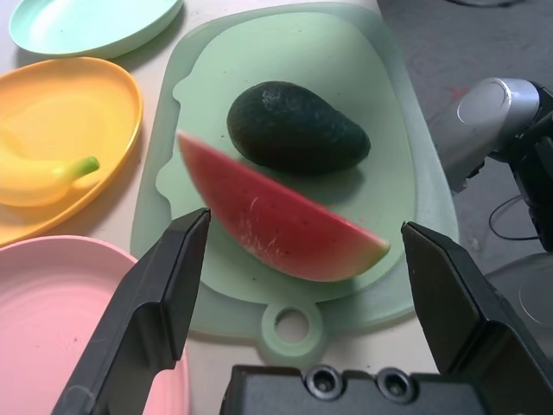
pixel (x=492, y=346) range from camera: 8 centimeters
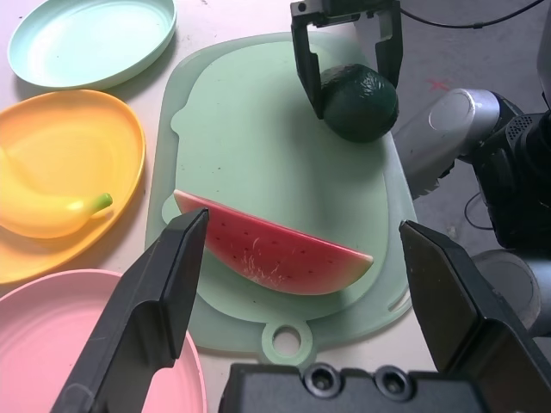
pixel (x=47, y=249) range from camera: 26 centimeters
